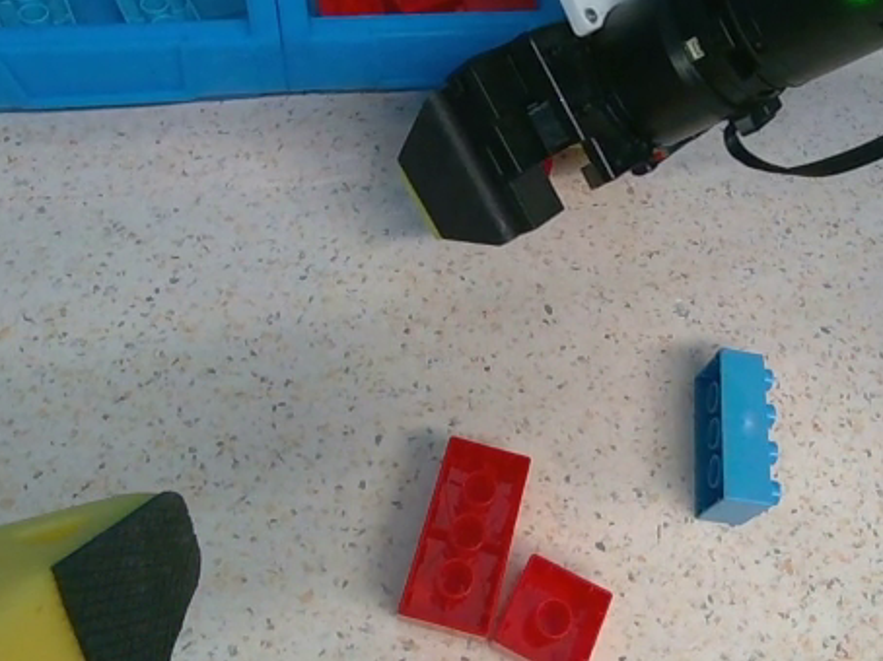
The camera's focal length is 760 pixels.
Input: In which direction, leftward or rightward from the camera, would a sideways sweep of the red lego at (555,611) bring it into contact with the blue lego at (736,455)?
Options: rightward | leftward
Output: rightward
Input: To grab the blue lego at (736,455) from the side while staying clear of the red lego at (555,611), approach from its left or right side, camera's view?
Options: right | left
Output: right
